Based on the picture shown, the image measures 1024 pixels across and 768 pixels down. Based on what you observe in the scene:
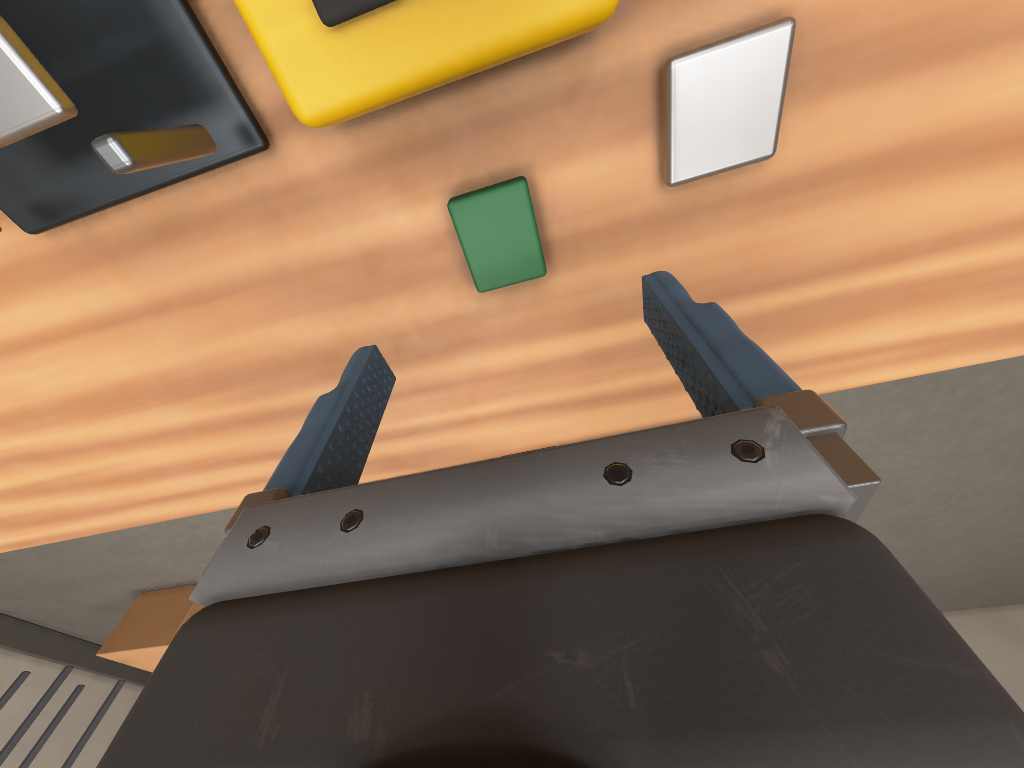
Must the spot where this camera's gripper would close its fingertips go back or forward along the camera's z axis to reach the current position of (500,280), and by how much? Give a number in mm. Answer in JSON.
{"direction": "forward", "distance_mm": 68}

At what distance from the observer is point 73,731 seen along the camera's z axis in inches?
109.02

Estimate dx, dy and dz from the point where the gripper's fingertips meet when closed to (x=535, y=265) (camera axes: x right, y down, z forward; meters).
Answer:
(0.016, -0.048, 0.063)

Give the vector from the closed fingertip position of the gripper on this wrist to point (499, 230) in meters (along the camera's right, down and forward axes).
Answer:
(-0.005, -0.064, 0.050)

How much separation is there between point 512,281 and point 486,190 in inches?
2.03

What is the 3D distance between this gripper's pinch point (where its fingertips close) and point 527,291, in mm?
96

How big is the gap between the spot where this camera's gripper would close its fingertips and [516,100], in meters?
0.12

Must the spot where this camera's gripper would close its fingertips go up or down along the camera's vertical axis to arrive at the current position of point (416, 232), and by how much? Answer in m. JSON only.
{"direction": "up", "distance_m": 0.068}

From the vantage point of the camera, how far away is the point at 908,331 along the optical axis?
264 mm

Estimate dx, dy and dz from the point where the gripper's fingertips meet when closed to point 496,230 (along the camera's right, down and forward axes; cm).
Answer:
(-0.7, -6.4, 5.0)

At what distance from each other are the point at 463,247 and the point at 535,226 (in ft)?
0.14

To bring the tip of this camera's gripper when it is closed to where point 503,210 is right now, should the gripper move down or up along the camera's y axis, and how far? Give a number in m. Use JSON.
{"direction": "up", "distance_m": 0.072}

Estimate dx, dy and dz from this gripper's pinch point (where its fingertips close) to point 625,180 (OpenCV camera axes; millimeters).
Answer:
(64, -90, 47)

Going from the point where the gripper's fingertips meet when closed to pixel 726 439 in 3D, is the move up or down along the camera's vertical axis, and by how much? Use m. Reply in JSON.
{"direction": "down", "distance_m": 0.031}

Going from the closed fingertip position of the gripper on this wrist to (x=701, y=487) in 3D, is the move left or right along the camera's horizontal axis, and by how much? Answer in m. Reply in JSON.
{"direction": "right", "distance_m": 0.031}

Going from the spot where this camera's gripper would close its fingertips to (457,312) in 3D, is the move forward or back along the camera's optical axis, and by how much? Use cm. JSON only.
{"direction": "forward", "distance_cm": 9.6}

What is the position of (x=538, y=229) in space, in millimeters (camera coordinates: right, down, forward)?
(16, -92, 215)

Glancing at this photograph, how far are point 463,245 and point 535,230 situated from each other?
4.2 cm

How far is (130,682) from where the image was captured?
10.182 feet

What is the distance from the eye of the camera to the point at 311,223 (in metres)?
0.21
